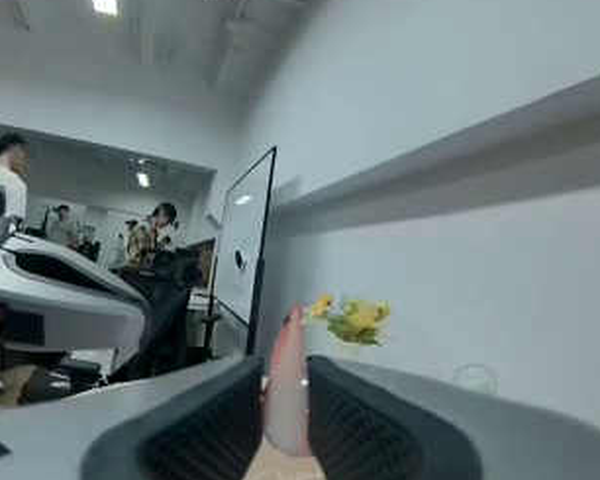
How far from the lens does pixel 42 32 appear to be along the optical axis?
233.7 centimetres

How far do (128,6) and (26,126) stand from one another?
174.2 cm

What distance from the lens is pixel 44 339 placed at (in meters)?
0.110

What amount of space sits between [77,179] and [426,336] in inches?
226.09

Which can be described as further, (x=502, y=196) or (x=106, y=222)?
(x=106, y=222)

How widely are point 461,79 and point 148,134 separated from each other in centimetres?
325.0

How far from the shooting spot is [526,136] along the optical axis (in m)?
0.616

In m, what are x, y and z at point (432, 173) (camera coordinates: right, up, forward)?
(0.440, 0.215, 0.924)

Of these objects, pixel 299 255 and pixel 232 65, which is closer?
pixel 299 255

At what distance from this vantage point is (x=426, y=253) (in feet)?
3.002

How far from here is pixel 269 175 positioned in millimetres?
1462

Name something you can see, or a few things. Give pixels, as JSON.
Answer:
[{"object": "pinkish-orange shrimp", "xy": [287, 379]}]

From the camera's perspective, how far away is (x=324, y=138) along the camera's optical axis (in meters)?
1.326

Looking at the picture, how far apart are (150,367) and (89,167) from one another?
4789mm

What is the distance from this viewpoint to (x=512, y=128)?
1.957 feet

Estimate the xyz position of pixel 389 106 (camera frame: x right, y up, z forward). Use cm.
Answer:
(30.7, 44.6, 92.4)

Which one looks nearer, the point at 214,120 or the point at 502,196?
the point at 502,196

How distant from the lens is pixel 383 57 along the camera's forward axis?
0.974 metres
